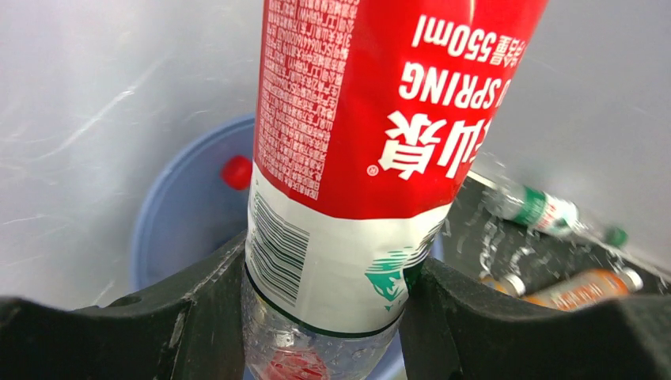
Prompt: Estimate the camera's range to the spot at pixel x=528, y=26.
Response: 6.6 cm.

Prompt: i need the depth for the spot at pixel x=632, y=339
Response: 3.1 cm.

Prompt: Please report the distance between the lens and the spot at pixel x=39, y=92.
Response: 19.5 cm.

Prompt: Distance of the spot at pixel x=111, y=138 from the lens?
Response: 26.1 cm.

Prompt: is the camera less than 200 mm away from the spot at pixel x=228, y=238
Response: No.

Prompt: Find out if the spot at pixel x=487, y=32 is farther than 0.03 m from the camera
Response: Yes.

